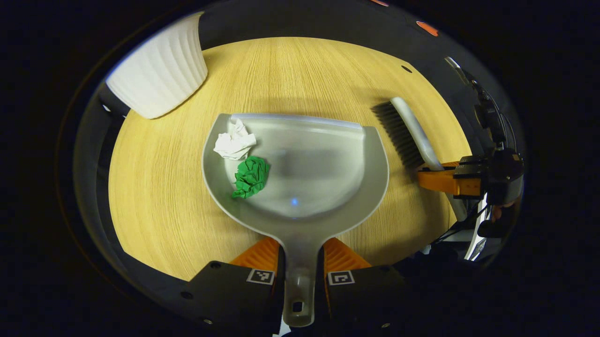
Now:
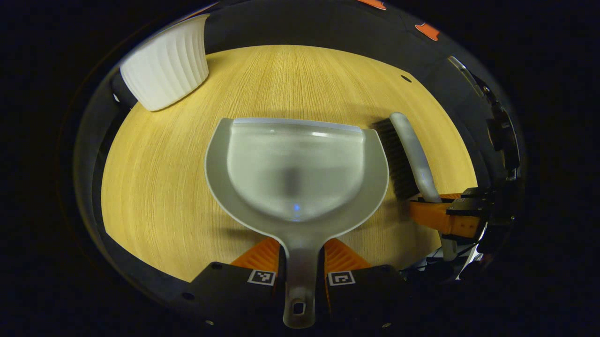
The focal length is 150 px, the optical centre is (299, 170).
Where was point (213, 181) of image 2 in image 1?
moved
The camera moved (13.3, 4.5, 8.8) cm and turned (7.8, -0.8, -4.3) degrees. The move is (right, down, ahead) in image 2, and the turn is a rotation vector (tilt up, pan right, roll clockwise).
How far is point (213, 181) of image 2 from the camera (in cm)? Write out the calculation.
Same point in image 1: it moved, so can't triangulate
Depth ≈ 12.7 cm
